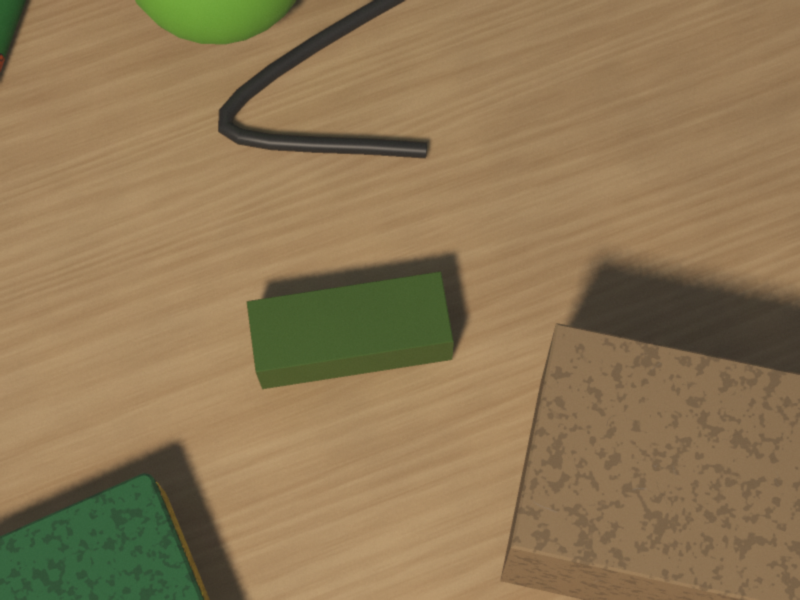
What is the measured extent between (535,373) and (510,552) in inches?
3.64

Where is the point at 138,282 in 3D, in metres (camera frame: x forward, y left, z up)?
(0.519, 0.093, 0.006)

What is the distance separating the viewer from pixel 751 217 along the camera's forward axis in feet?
1.716

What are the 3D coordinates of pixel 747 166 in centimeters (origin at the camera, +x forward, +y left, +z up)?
(53.0, -12.6, 4.8)

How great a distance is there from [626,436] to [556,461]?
2.2 cm

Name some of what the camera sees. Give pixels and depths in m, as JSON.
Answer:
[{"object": "block", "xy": [350, 330], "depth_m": 0.489}]

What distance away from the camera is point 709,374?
0.436 meters

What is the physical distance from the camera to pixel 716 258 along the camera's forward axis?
51.8 centimetres

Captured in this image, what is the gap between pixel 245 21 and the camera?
51.3 centimetres

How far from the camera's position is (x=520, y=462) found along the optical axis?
19.49 inches

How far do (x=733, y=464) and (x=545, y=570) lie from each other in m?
0.065

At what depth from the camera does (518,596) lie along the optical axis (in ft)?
1.576

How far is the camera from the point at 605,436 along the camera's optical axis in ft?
1.412

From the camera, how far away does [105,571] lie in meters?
0.458

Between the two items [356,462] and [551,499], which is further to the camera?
[356,462]

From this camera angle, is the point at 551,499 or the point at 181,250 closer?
the point at 551,499

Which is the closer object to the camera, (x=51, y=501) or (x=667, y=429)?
(x=667, y=429)

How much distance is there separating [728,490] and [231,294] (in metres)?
0.189
